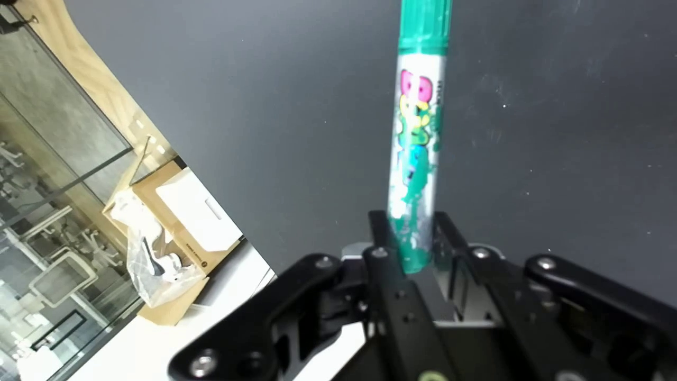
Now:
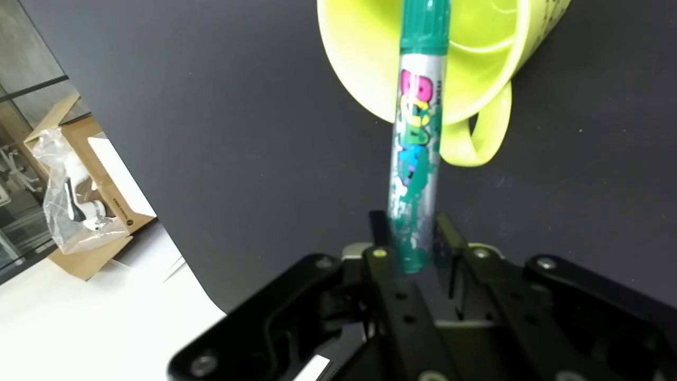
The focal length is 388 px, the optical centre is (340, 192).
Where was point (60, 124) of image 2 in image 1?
[130, 184]
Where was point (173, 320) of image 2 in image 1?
hidden
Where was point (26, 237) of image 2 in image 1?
[115, 310]
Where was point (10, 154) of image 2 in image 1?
[92, 235]
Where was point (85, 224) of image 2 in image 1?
[165, 278]
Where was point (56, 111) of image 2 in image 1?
[125, 178]
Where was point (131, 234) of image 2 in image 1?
[207, 275]
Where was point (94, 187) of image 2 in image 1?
[168, 239]
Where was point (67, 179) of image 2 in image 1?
[143, 238]
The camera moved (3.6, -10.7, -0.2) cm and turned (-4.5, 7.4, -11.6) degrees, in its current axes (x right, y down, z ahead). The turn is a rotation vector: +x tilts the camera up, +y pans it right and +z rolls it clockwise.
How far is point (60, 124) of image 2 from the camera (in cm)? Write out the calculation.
Match in image 1: (130, 184)
Lens distortion: small
With the camera's turn undone = (130, 184) rotated by (4.5, -7.4, 11.6) degrees = (68, 100)
Disparity in y = 100 - 124 = -24 px
Pixels from centre = 100 - 192 = -92 px
Depth = (focal length * move down - pixels from centre * move ahead) / disparity = (388 * (-10.7) - (-92) * (-0.2)) / (-24) = (-4151.6 - 18.4) / (-24) = -4170 / (-24) = 173.8 cm
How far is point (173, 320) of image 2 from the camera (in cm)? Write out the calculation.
Match in image 1: hidden, so can't triangulate
Depth ~ 159.9 cm
